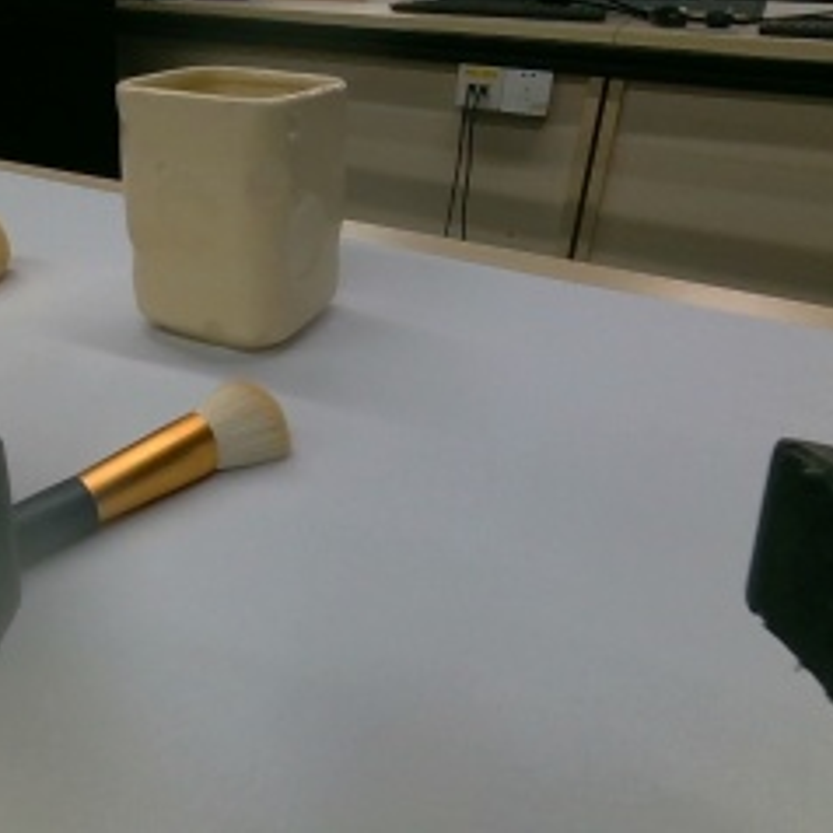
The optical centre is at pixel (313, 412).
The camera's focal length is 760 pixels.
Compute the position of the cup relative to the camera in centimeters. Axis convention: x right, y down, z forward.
(-3.2, -10.8, 29.0)
